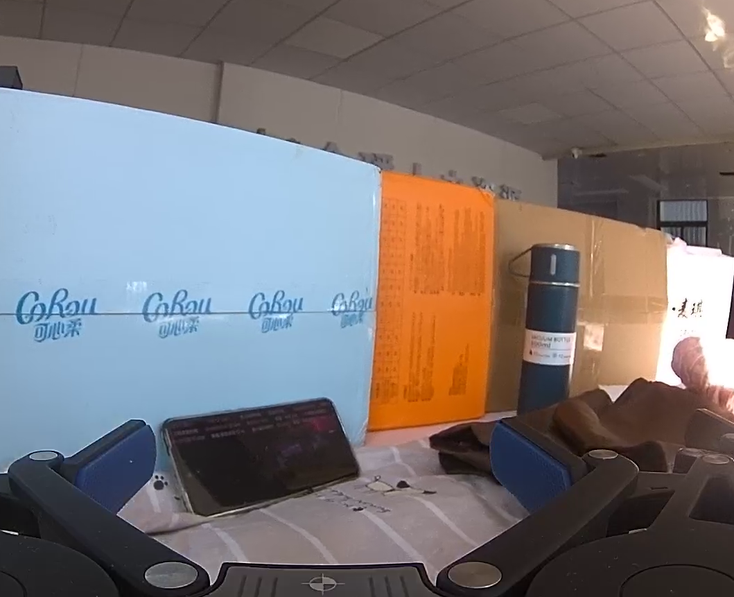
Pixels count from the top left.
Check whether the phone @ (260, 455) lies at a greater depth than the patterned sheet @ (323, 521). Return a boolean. True
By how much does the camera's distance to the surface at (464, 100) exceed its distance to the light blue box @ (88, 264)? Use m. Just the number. 4.308
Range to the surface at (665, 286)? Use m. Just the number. 0.821
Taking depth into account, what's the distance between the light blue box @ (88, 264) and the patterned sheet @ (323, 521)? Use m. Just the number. 0.225
